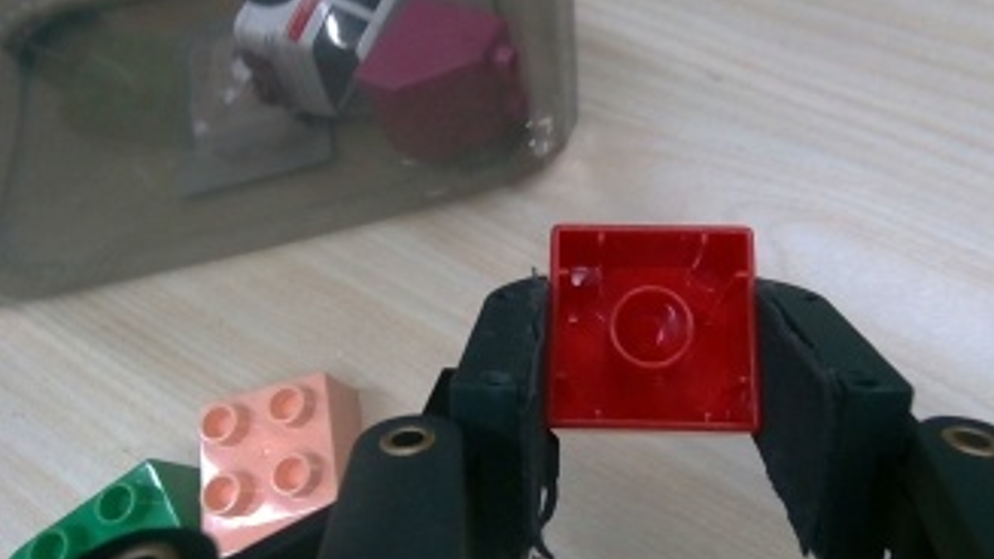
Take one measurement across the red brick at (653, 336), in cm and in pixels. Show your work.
Real size ≈ 3.0 cm
Edge pixels: (653, 226), (653, 426)
Size in pixels = 426 - 226 = 200 px
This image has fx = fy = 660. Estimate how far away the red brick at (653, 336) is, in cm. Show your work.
Distance from the camera = focal length × real size / size in pixels = 660 × 3.0 / 200 = 9.9 cm
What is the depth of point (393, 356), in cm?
17.9
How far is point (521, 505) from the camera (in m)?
0.08
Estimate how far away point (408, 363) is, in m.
0.18
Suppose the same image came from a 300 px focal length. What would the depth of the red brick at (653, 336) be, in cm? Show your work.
Distance from the camera = focal length × real size / size in pixels = 300 × 3.0 / 200 = 4.5 cm
